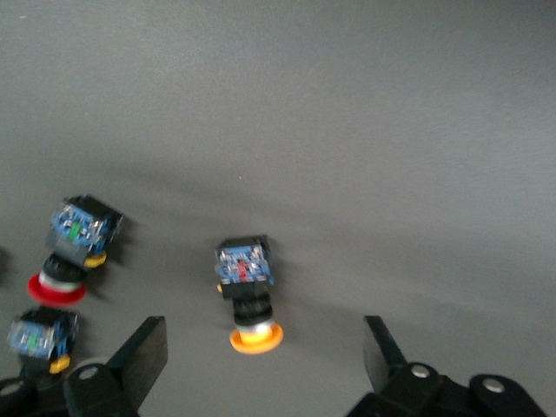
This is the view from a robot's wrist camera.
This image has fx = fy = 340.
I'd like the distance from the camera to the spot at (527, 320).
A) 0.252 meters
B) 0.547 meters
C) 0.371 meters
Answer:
A
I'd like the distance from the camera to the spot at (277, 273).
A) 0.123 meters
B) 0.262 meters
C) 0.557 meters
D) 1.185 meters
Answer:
B
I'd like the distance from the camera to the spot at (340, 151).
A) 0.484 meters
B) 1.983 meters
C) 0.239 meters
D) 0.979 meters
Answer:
C
